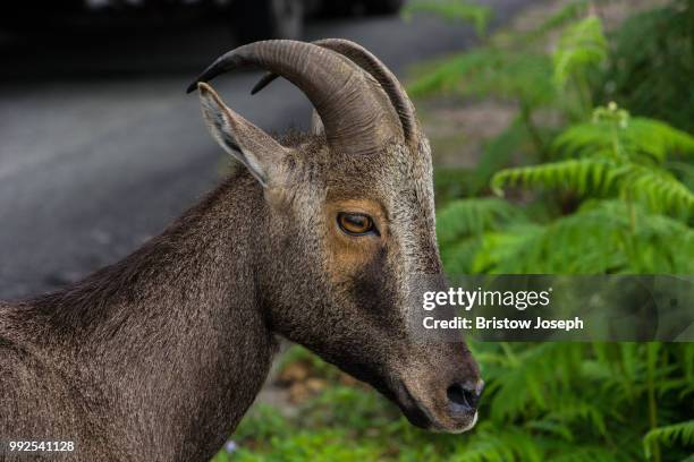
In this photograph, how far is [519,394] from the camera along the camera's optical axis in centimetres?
540

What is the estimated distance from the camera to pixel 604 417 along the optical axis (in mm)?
5531

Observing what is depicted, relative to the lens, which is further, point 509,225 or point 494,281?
point 509,225

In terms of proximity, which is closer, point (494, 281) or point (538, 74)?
point (494, 281)

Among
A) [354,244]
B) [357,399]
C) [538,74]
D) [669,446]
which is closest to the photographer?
[354,244]

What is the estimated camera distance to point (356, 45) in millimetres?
4164

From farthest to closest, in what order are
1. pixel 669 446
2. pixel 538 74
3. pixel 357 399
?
pixel 538 74, pixel 357 399, pixel 669 446

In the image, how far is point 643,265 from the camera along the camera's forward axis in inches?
203

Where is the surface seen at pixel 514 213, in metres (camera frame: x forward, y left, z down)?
(7.37, -1.04, -0.11)

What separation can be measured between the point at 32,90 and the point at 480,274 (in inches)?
336

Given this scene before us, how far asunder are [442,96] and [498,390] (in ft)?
23.4

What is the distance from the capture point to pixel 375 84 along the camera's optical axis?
13.0ft

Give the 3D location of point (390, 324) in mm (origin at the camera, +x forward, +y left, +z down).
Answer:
(3910, -144, 309)

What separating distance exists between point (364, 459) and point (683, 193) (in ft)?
6.89

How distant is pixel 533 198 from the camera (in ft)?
29.4

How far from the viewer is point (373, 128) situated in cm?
391

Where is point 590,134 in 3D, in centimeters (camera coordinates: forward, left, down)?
(617, -127, -51)

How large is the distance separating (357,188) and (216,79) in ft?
31.0

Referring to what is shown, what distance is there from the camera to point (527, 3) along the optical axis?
1844cm

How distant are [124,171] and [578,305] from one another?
596 cm

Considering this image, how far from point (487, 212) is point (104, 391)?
3.53m

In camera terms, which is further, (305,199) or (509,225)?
(509,225)

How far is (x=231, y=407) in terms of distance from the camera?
4.00 meters
